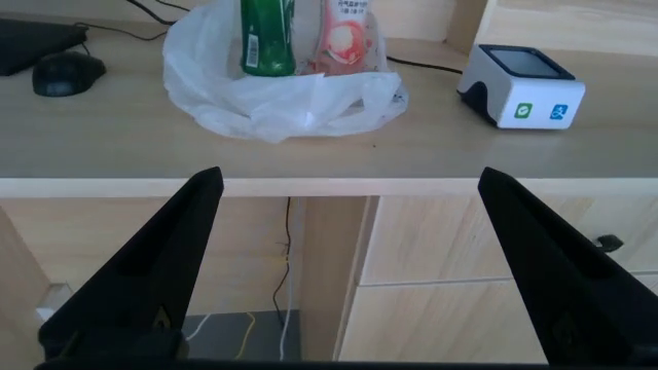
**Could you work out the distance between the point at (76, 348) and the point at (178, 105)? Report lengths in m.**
Best guess: 0.298 meters.

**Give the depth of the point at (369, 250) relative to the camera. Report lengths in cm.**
The depth is 33.9 centimeters.

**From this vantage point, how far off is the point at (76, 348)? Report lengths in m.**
Roughly 0.062 meters.

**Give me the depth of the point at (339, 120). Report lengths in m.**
Somewhere near 0.260 meters.

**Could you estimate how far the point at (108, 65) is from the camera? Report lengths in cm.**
It's roughly 43.0 centimeters from the lens.

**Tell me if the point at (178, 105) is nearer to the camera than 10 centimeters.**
no

